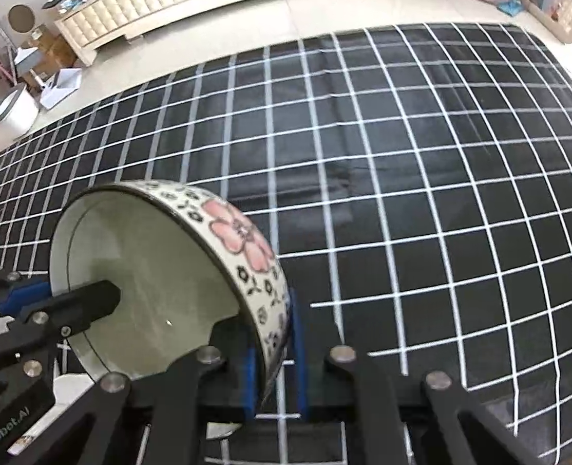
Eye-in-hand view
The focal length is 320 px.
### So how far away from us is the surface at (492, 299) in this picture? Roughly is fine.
22 centimeters

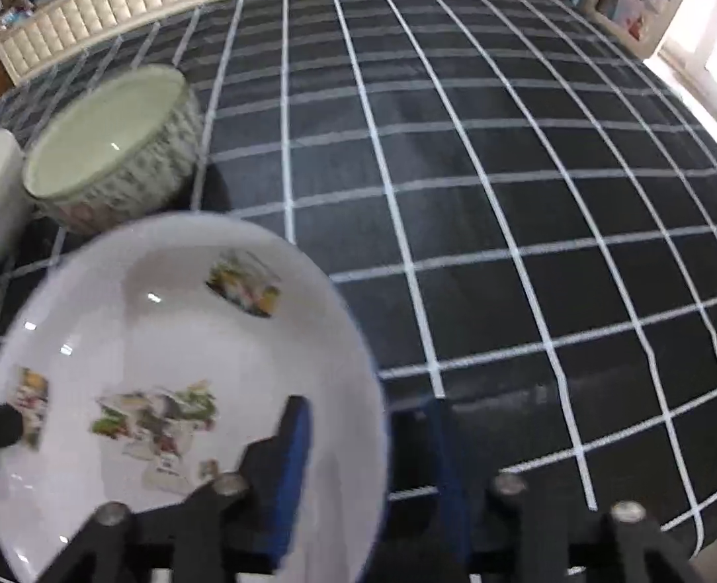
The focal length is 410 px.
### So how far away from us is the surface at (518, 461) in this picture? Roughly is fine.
13 centimeters

